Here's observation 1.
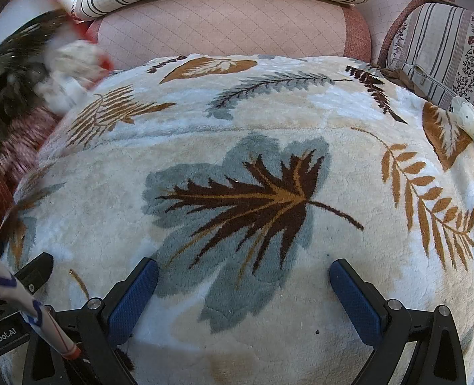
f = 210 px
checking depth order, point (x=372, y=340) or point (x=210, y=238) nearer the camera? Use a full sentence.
Between point (x=210, y=238) and point (x=372, y=340), the nearer to the camera turns out to be point (x=372, y=340).
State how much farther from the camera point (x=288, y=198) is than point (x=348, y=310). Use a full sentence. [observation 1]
With point (x=348, y=310) set to zero depth, point (x=288, y=198) sits at 58 mm.
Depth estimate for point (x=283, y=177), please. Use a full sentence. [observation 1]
The scene depth at point (x=283, y=177) is 144 mm.
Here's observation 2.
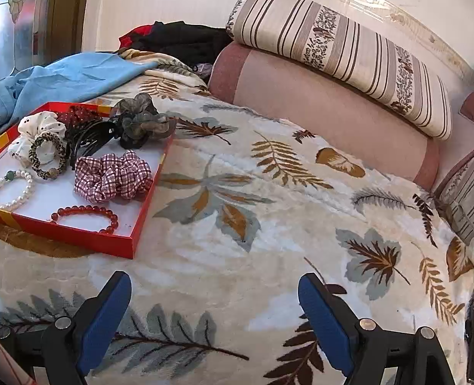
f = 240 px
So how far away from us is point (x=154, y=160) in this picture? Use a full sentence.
Along the camera's viewing axis, point (x=154, y=160) is 310 mm out.
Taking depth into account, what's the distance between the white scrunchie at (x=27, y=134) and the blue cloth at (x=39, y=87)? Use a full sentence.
The 3D distance between the white scrunchie at (x=27, y=134) and the blue cloth at (x=39, y=87) comes to 271 mm.
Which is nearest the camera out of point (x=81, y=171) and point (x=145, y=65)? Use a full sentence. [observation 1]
Comparing point (x=81, y=171) with point (x=145, y=65), the nearer to the camera is point (x=81, y=171).
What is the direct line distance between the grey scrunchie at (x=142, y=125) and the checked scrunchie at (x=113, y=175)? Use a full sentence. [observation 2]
The straight-line distance between the grey scrunchie at (x=142, y=125) and the checked scrunchie at (x=113, y=175) is 108 mm.
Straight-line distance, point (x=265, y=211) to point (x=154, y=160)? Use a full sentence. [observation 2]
Going straight from point (x=265, y=211) to point (x=154, y=160) covers 165 mm.
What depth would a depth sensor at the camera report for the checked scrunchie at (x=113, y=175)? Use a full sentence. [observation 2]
The distance between the lens and the checked scrunchie at (x=113, y=175) is 209 mm.
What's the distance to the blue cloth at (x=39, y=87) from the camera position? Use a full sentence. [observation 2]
In camera coordinates, the blue cloth at (x=39, y=87) has a depth of 361 mm.
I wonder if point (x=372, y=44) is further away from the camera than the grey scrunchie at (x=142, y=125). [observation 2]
Yes.
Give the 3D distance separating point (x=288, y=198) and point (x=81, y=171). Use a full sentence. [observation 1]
A straight line from point (x=288, y=198) to point (x=81, y=171) would be 185 mm long.
